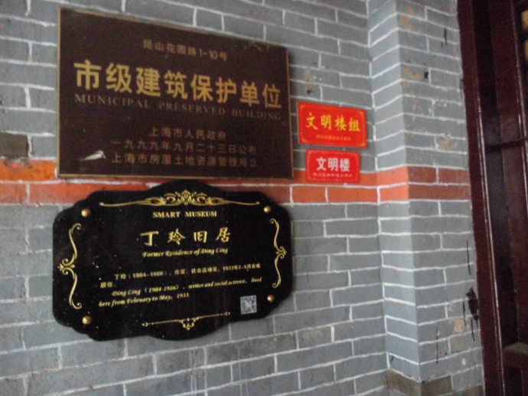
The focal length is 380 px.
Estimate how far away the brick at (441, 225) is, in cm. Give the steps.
Opposite edges: (411, 225), (471, 227)
Physical span ~ 19.7 cm
Span in pixels = sqrt((471 - 411)**2 + (227 - 225)**2) = 60 px
Depth = focal length * physical span / span in pixels = 380 * 19.7 / 60 = 124.8 cm
